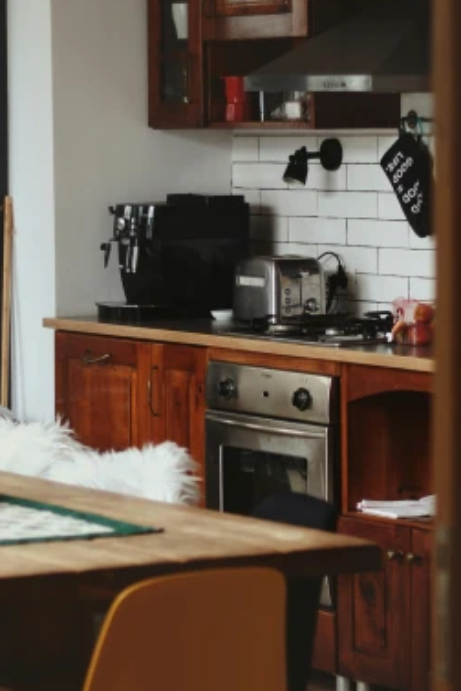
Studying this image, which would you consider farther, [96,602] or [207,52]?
[207,52]

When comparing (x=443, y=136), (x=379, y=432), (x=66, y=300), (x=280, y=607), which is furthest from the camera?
(x=66, y=300)

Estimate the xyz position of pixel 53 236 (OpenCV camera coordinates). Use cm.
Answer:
(-60, -37, 1044)

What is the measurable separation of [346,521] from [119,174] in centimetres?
226

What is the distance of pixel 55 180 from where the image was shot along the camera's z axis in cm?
1043

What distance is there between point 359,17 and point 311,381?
1.35 meters

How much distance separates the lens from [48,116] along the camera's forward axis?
1041 cm

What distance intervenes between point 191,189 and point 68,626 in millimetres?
5144

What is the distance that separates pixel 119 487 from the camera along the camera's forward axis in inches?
276

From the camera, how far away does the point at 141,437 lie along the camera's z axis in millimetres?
9918

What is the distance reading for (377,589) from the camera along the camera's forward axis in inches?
339

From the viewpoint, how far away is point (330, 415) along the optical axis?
876cm

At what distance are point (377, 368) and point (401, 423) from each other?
13.1 inches

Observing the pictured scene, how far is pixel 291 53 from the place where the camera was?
372 inches

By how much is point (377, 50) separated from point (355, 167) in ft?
3.73

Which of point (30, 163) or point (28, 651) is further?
point (30, 163)

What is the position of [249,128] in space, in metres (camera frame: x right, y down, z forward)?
(0.06, -0.70, 10.05)

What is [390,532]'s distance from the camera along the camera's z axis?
8.54m

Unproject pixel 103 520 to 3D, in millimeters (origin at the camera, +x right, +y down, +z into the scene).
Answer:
(-256, 351, 6198)

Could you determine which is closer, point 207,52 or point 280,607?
point 280,607

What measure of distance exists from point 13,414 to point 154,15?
1489 mm

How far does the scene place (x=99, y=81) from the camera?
34.5 ft

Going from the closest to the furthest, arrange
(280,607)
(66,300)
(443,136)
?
(443,136) → (280,607) → (66,300)
